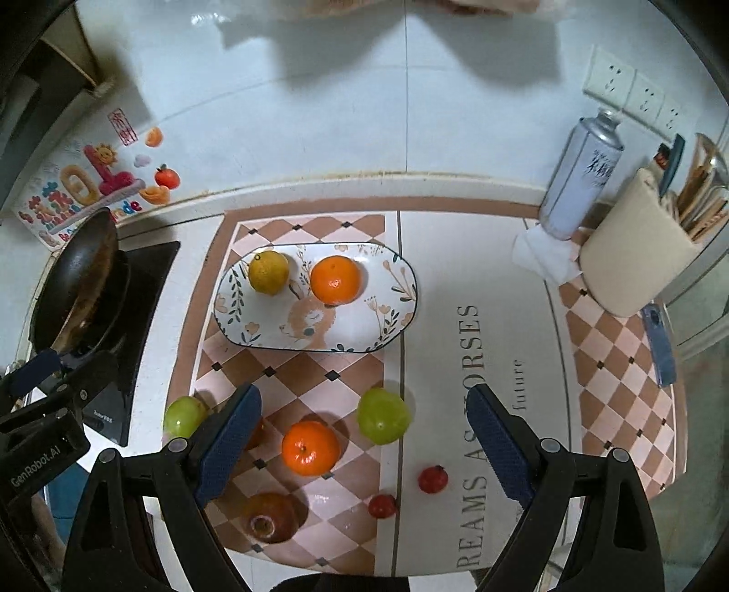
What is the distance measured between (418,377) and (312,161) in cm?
36.4

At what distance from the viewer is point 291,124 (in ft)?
1.125

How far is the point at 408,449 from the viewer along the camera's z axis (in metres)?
0.290

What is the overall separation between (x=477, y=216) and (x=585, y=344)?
0.272 m

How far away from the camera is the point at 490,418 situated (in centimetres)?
8.5

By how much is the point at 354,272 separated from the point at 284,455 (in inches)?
8.85

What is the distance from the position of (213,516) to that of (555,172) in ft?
2.477

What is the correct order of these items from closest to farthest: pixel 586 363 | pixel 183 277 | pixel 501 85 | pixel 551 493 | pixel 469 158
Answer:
pixel 551 493 < pixel 501 85 < pixel 586 363 < pixel 469 158 < pixel 183 277

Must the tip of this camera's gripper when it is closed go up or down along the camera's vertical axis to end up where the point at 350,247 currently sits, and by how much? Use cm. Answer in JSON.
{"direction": "up", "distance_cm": 12.2}

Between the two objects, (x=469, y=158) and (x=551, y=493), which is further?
(x=469, y=158)

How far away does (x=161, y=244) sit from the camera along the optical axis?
18.67 inches

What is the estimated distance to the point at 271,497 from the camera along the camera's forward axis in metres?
0.242

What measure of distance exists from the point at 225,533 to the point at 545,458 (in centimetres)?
38.7

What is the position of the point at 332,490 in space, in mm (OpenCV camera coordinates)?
(-35, 208, 274)

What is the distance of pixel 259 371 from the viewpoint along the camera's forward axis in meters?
0.345

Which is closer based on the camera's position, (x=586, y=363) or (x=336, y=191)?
(x=586, y=363)

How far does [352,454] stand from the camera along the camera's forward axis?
0.960 ft

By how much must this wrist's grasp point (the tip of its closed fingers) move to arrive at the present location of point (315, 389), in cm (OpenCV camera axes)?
(-5.9, 6.1, 20.1)

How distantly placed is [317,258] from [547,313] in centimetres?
34.4

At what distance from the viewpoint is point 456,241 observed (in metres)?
0.412

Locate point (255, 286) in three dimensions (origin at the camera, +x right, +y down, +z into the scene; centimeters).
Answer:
(-14.2, -3.1, 35.4)

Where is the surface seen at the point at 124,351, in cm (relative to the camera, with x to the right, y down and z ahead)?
(-43.3, 7.7, 37.0)

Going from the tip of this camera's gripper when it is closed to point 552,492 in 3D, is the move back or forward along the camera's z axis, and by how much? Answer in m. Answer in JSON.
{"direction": "back", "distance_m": 0.081}

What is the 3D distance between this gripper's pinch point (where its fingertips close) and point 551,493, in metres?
0.094

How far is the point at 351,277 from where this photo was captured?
0.336 metres

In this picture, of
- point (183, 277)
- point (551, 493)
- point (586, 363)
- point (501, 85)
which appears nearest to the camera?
point (551, 493)

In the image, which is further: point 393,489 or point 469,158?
point 469,158
